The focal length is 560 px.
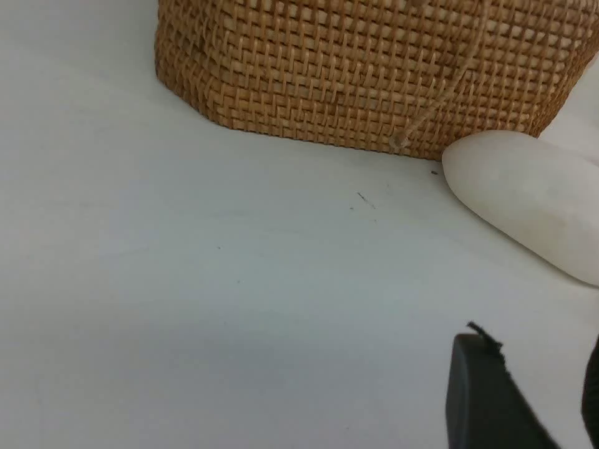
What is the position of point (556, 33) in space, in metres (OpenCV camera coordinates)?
(0.138, -0.103, 0.300)

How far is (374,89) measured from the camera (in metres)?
0.311

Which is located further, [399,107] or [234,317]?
[399,107]

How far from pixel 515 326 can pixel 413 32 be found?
6.25 inches

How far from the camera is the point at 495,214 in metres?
0.316

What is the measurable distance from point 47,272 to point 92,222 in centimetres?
3.2

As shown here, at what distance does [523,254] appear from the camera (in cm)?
32.1

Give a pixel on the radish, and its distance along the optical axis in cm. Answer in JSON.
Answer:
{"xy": [550, 205], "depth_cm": 29.1}

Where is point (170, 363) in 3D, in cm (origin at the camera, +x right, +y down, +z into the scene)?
(-4.8, 5.2, 21.3)

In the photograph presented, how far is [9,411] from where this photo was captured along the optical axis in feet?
0.611

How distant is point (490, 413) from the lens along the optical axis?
0.081 metres

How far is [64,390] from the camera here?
0.196 metres

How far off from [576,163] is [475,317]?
102 mm

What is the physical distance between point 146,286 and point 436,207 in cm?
17.5

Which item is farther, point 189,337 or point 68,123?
point 68,123

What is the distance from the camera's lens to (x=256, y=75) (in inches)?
11.79

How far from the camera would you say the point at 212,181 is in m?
0.292

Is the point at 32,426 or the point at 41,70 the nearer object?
the point at 32,426
